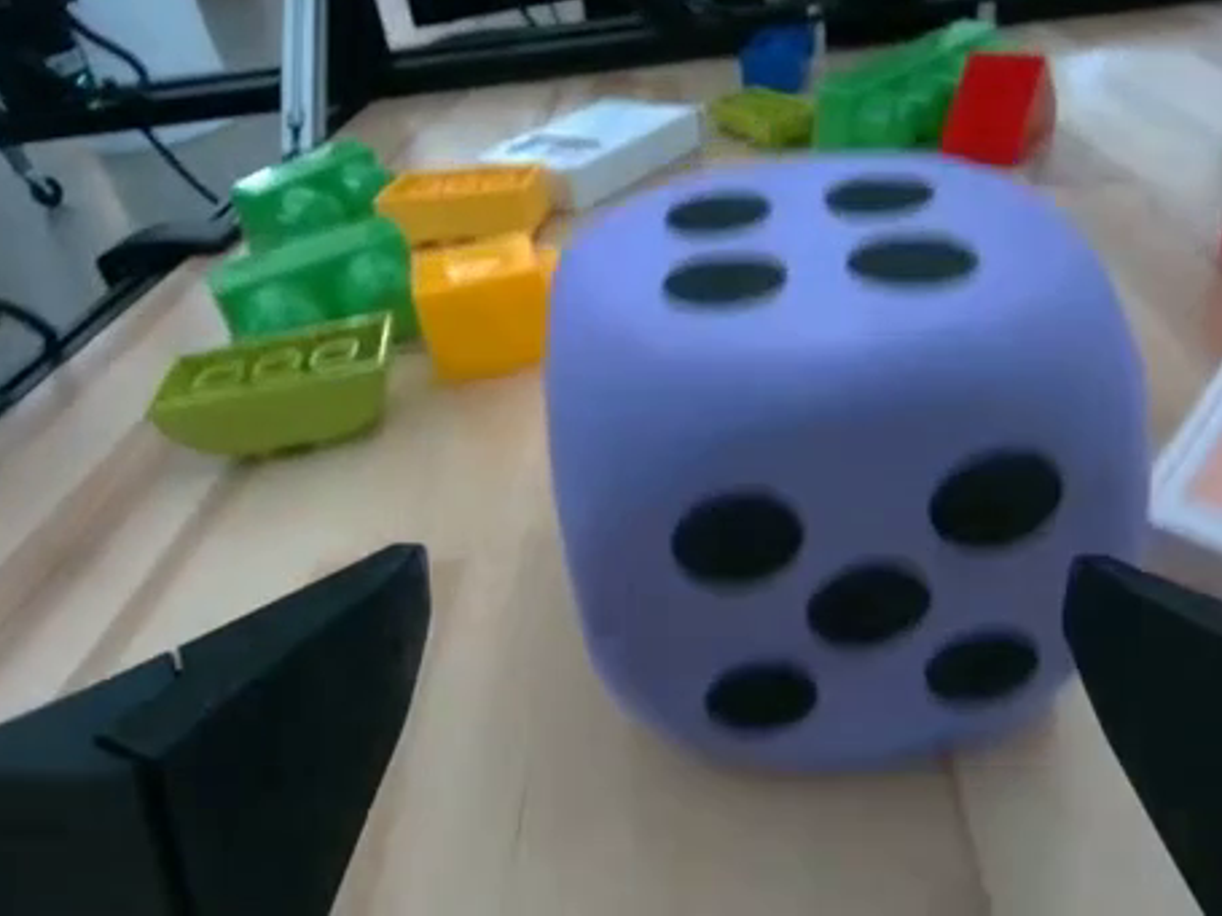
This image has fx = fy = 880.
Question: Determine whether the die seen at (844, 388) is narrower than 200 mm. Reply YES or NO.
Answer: YES

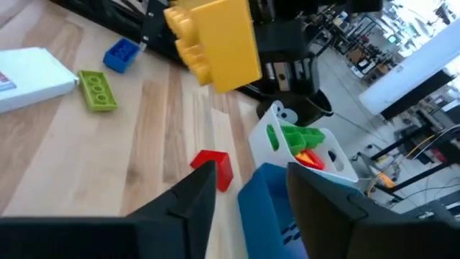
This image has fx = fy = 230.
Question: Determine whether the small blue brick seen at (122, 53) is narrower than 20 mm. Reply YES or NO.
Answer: NO

